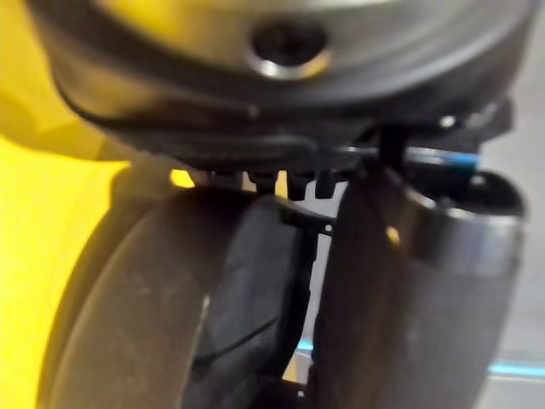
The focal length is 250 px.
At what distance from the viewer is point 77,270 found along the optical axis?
8.6 cm

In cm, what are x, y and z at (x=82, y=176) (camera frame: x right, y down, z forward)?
(-6.9, -1.4, 8.6)

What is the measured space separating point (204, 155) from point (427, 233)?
0.053 meters

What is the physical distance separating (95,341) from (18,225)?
42 millimetres

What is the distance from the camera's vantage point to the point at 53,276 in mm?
79

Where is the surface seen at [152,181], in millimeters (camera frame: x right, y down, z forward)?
(-57, -16, 109)

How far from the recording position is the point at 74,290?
0.280 feet

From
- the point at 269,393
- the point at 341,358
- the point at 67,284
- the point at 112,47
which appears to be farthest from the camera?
the point at 269,393

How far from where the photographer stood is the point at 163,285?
0.065m

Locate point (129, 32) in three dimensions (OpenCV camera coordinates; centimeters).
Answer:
(-2.5, -3.0, 4.0)

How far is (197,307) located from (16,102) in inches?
2.92

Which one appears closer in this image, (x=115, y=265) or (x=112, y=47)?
(x=112, y=47)

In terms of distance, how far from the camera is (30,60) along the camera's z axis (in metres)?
0.067

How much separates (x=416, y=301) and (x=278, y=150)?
4.2 cm

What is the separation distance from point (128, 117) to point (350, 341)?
0.230ft

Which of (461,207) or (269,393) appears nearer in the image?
(461,207)

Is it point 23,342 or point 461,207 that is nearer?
point 461,207

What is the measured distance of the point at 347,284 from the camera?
61 millimetres

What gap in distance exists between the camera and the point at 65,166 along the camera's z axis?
0.267 feet

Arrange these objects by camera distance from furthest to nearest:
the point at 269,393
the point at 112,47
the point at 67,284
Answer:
the point at 269,393 > the point at 67,284 > the point at 112,47

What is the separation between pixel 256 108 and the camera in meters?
0.048

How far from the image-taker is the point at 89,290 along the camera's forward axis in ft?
0.295
